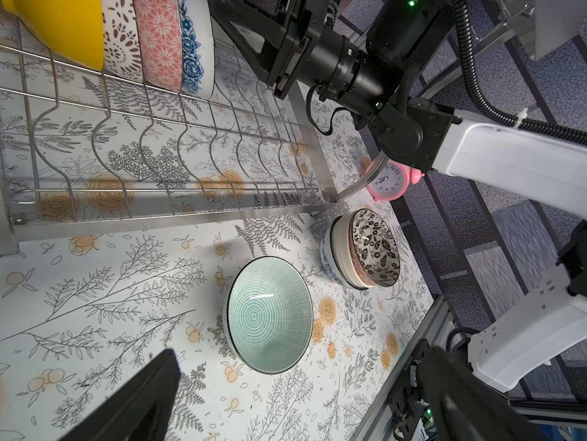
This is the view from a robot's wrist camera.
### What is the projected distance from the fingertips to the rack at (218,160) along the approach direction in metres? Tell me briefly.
Close to 0.298 m.

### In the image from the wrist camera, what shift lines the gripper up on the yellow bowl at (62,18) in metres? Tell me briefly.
Roughly 0.187 m to the left and 0.129 m up.

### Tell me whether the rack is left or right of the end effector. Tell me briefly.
Confirmed: left.

